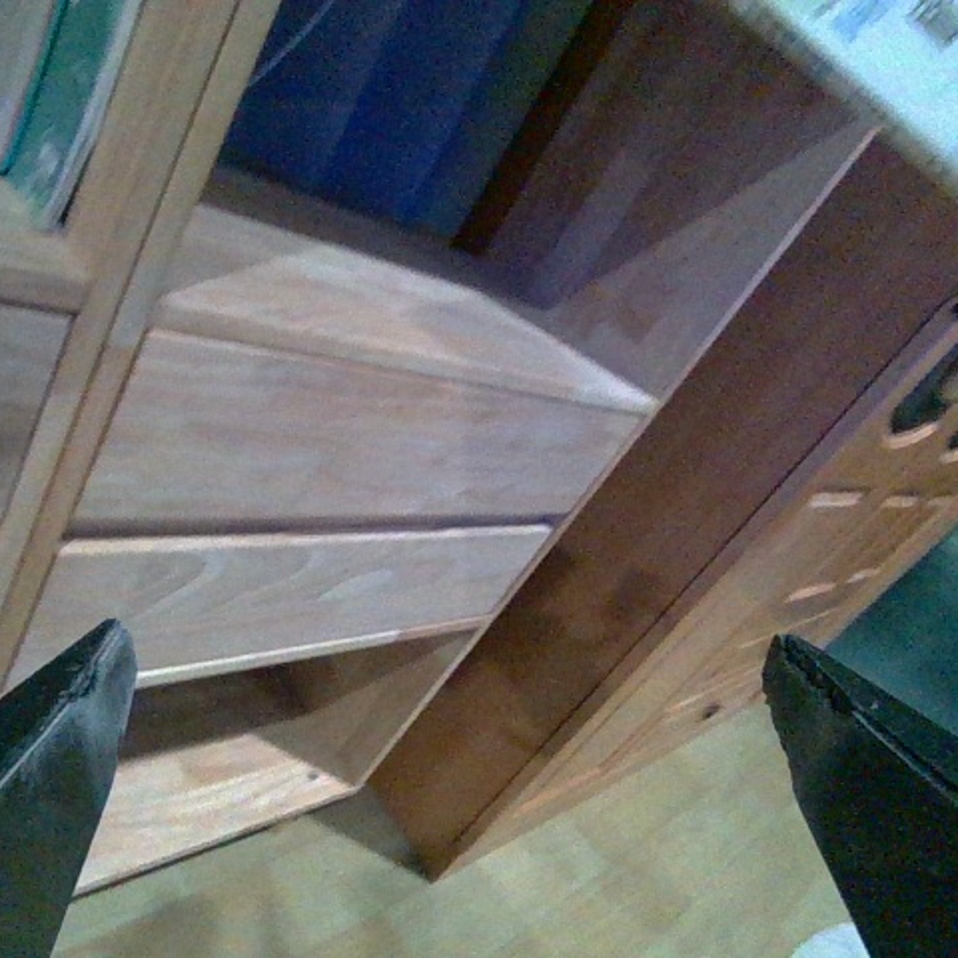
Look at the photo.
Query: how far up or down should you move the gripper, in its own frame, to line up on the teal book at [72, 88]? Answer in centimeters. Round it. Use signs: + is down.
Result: -5
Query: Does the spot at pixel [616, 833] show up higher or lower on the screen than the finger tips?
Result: lower
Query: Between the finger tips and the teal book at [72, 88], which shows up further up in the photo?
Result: the teal book at [72, 88]
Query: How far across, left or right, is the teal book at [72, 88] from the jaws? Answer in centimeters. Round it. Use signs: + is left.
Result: 13
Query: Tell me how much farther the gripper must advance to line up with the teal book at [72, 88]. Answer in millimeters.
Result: 289
